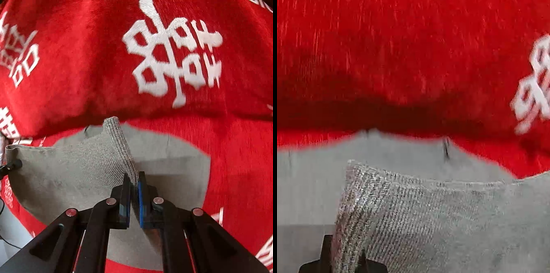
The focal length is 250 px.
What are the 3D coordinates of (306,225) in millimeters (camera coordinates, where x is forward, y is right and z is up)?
(245, -114, -97)

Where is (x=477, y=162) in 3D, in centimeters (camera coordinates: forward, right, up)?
(42.5, 11.3, -4.1)

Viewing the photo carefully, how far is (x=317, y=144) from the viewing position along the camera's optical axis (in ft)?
1.056

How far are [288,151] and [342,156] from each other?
2.84 inches

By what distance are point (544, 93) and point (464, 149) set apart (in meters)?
0.170

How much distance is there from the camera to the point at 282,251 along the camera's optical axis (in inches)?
8.45

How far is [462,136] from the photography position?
42.0 cm

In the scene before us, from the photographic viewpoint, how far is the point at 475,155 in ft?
1.421

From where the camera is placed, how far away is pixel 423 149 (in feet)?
1.290

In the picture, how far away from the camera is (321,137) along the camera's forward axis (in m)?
0.334

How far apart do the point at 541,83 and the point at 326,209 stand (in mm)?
354

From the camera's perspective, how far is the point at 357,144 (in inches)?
13.66

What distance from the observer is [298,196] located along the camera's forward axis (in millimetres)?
260

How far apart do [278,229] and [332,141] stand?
14.4 centimetres

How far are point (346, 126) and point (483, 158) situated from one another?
246mm

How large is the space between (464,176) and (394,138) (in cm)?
12.4

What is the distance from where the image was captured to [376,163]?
33.8 centimetres

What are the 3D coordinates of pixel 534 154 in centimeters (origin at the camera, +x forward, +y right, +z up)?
(52.6, 27.9, -3.1)
